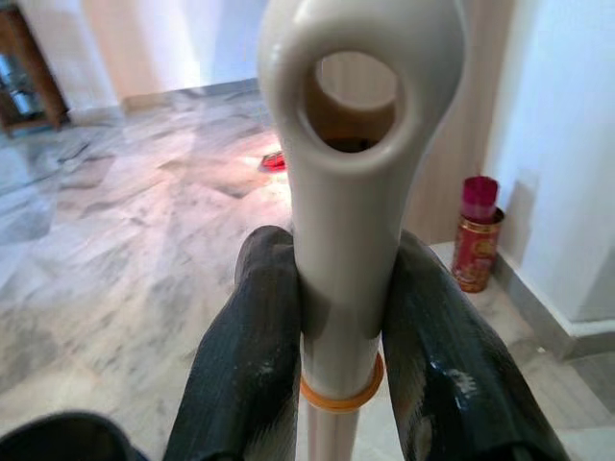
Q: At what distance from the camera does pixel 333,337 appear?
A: ~85 mm.
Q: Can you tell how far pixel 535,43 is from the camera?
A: ~840 mm.
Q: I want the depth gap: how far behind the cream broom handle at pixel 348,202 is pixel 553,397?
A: ~761 mm.
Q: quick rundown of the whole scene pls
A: Two black gripper fingers are holding a pale handle upright in the middle of the view. Behind it is a shiny marble-look floor with pale walls, a red container on the right and a small red item further back. Part of some brown wooden furniture shows at the top left.
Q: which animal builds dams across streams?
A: Beavers build dams across streams.
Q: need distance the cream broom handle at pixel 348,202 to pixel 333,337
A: ~36 mm.
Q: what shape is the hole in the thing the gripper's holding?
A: The hole is a rounded oval.
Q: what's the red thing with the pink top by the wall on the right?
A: A can or canister
